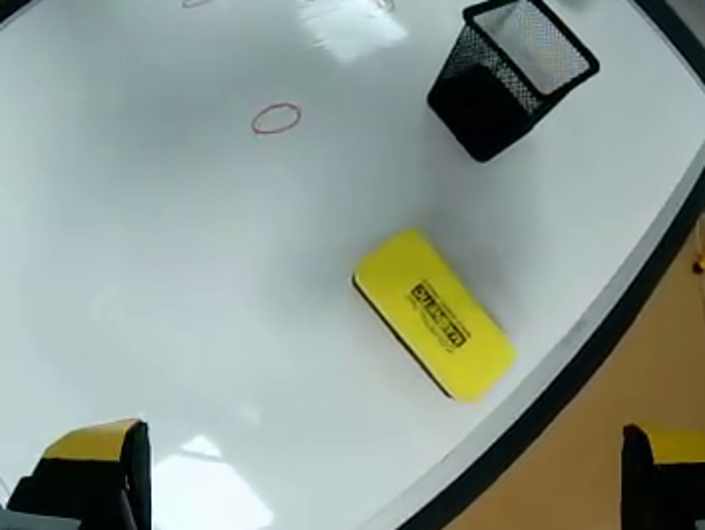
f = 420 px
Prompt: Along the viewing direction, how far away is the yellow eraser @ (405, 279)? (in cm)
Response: 25.1

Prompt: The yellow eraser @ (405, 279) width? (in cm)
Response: 5.2

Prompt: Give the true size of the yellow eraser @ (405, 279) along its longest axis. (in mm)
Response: 109

